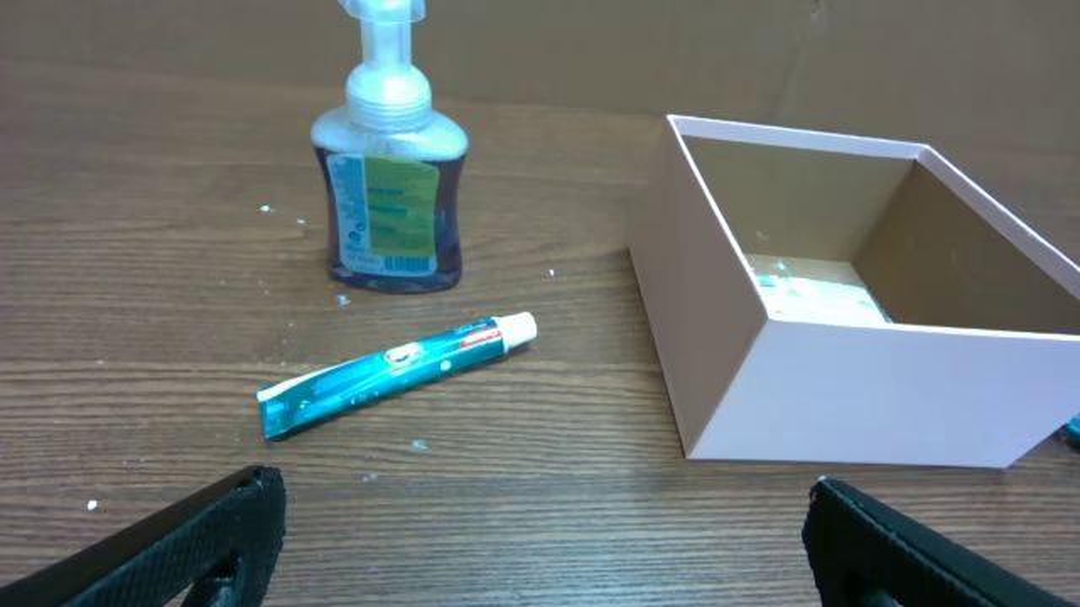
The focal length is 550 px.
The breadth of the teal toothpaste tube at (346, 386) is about 0.9 inches.
